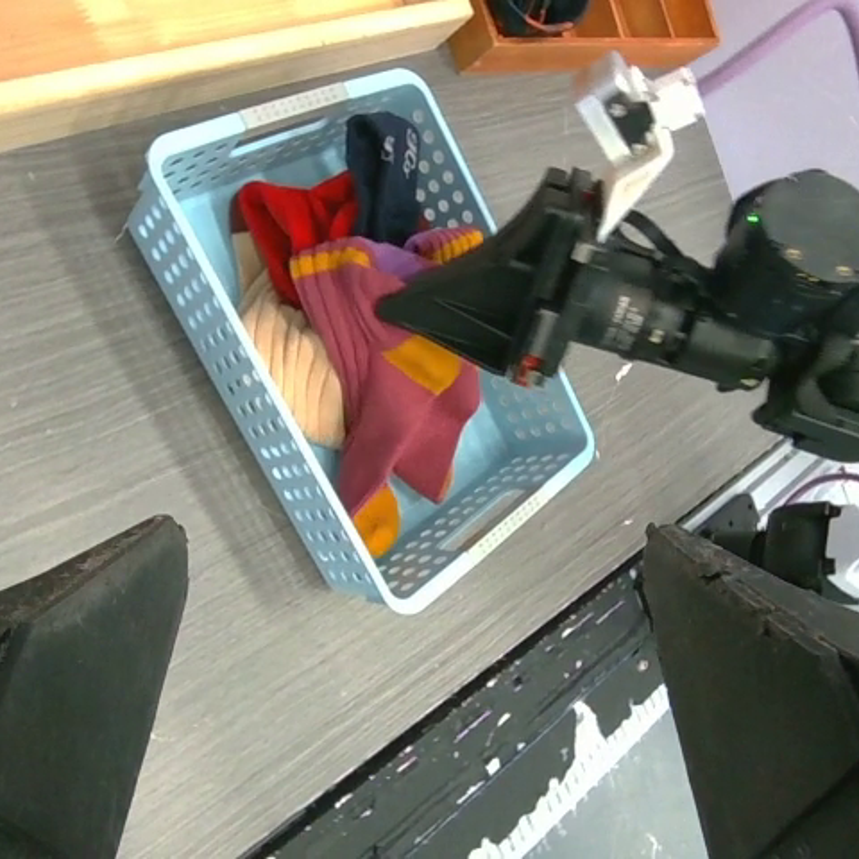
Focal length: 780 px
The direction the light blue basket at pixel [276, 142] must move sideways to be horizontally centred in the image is right.
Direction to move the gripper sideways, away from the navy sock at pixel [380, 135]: right.
